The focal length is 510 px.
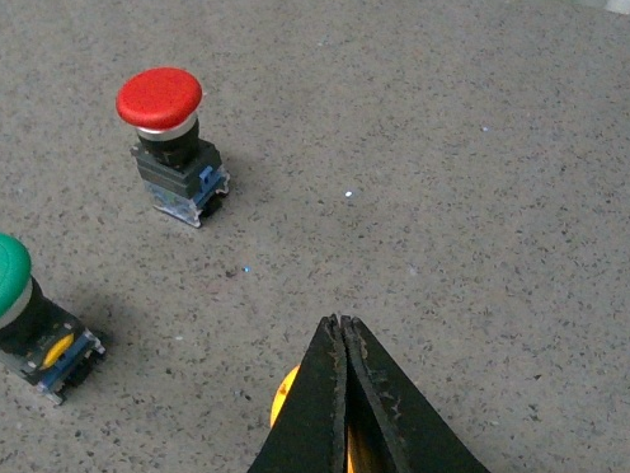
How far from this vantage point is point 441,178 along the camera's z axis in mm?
292

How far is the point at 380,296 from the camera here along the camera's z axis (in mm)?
247

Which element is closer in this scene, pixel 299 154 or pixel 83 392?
pixel 83 392

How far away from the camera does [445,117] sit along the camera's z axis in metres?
0.321

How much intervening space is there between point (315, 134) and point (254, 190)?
5.8 centimetres

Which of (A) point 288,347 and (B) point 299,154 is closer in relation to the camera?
(A) point 288,347

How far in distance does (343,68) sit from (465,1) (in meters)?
0.128

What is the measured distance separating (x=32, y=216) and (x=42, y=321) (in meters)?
0.111

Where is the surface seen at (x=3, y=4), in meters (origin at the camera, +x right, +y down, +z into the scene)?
(-0.270, -0.201, 0.411)

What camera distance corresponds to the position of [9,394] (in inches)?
8.43

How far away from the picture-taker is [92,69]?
35.4 centimetres

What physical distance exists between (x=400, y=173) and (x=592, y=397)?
0.143 meters

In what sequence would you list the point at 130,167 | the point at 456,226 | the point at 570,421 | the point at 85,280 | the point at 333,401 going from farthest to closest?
the point at 130,167 > the point at 456,226 > the point at 85,280 > the point at 570,421 > the point at 333,401

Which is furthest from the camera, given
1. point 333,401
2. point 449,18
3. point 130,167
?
point 449,18

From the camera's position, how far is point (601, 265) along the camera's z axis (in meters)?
0.257

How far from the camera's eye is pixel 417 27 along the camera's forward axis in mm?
381

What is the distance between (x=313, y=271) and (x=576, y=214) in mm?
144

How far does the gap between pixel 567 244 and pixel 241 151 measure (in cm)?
18.5

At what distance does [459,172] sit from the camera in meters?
0.294

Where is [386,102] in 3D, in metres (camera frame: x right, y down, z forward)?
(0.047, -0.088, 0.331)

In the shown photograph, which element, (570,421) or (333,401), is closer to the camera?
(333,401)

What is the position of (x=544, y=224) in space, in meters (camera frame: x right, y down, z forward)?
(0.120, -0.007, 0.272)

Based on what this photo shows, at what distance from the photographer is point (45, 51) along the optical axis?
36.8cm
